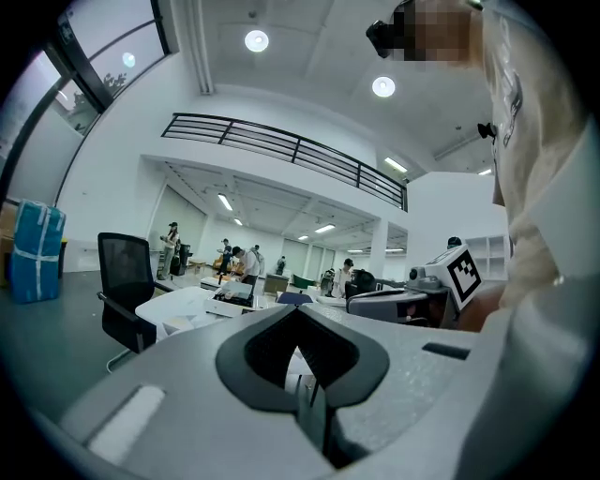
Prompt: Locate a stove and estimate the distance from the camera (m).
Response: not in frame

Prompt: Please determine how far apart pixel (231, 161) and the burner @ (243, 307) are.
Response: no burner in view

Prompt: Is the table @ (183, 305) less than 0.2 meters out from the lens? Write 1 for yes and 0 for no.
Response: 0

Prompt: What's the z-distance of pixel (284, 147) from the camera?
Response: approximately 2.59 meters

